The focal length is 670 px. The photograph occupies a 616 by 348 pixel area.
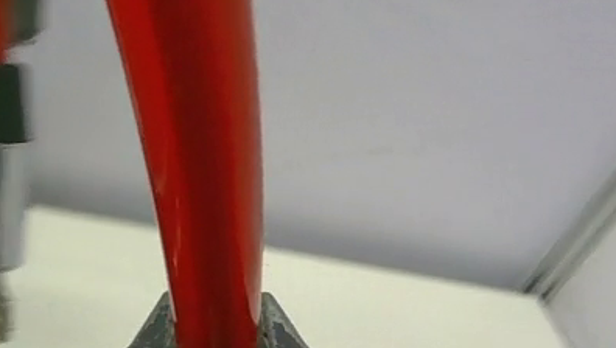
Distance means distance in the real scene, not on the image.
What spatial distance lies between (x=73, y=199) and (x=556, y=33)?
0.550 meters

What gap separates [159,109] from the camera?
75 millimetres

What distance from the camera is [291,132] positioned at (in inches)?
29.69

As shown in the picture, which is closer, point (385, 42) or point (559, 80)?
point (385, 42)

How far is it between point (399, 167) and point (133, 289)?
0.340 meters

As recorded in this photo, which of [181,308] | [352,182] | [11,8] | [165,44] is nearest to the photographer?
[165,44]

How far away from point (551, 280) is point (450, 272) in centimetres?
13.4

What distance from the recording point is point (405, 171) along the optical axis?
0.812 m

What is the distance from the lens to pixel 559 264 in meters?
0.924

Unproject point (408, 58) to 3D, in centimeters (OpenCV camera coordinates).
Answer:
(10.1, -11.8, 72.3)

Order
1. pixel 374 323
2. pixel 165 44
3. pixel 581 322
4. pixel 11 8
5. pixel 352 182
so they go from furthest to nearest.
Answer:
pixel 581 322 → pixel 352 182 → pixel 374 323 → pixel 11 8 → pixel 165 44

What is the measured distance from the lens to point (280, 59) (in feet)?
2.293

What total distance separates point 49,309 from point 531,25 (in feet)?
1.823

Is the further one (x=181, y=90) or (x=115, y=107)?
(x=115, y=107)

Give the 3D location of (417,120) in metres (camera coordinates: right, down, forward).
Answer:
(0.119, -0.058, 0.773)

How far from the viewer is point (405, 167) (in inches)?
31.81

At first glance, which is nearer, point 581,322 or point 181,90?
point 181,90

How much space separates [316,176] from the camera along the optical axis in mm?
795

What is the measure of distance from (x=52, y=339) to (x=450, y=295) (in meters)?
0.495

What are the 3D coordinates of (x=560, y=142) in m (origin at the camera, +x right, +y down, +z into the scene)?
(0.290, -0.035, 0.824)

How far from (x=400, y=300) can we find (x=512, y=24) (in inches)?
12.95

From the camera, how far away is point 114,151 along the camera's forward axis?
72.7 centimetres

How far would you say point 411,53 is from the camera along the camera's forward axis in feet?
2.369
